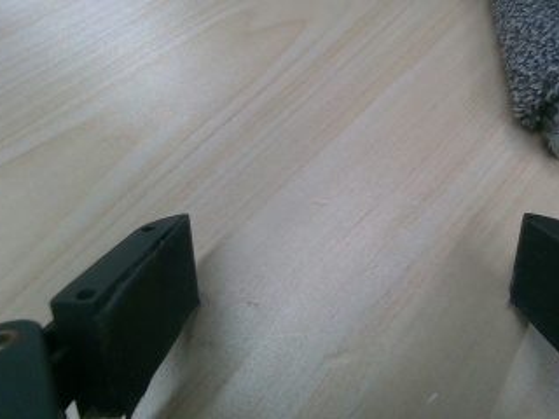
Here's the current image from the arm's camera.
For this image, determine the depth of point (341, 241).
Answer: About 10.7 cm
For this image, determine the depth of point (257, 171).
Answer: About 12.0 cm
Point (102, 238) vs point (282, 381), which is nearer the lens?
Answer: Point (282, 381)
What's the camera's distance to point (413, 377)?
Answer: About 8.9 cm
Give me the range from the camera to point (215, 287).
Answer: About 10.4 cm
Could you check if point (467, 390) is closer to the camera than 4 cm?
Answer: No
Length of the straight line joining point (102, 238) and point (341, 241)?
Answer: About 6.9 cm
